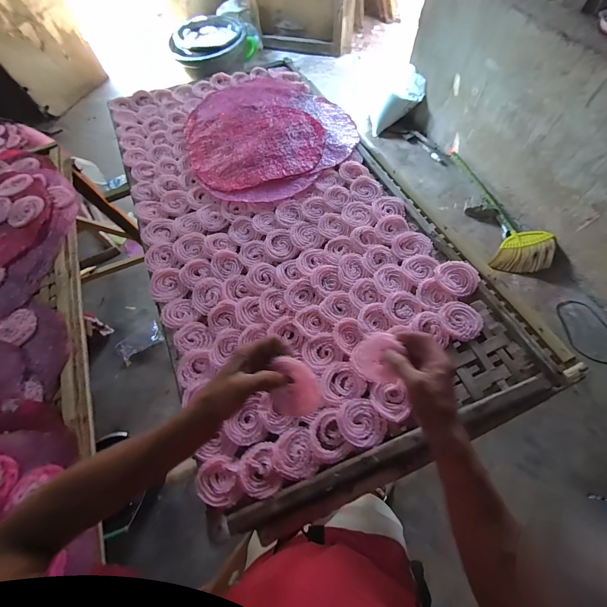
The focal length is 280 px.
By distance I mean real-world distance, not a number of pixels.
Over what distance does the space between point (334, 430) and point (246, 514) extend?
0.601ft

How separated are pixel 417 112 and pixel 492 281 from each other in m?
1.823

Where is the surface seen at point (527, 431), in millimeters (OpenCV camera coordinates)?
(1023, 585, 1299)

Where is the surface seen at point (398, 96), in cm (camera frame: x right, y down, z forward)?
(60.6, -131.8, 181.7)

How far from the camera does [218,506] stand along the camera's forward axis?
0.435 m

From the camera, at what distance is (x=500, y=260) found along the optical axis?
154.4 cm

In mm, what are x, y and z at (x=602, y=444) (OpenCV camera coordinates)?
(1235, 580, 1175)

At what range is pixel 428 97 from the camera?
1.801 metres

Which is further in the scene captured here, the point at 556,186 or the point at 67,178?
the point at 556,186

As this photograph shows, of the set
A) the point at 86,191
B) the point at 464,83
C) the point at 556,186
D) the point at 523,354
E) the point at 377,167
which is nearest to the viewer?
the point at 523,354

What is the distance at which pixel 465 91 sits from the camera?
1.594 meters

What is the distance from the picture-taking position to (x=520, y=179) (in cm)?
150.2

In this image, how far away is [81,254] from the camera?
64.07 inches

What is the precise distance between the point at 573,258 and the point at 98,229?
2.521 m

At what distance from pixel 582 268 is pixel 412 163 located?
1127 mm

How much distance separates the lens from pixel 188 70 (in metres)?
2.177

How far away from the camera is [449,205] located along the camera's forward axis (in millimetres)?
1723

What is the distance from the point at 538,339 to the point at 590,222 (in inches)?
49.42

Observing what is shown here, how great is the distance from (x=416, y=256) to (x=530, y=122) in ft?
4.516

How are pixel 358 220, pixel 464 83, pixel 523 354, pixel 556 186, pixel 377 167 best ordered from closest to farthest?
pixel 523 354 → pixel 358 220 → pixel 377 167 → pixel 556 186 → pixel 464 83

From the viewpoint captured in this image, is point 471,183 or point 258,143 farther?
point 471,183

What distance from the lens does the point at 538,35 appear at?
1.212m

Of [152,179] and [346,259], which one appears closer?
[346,259]
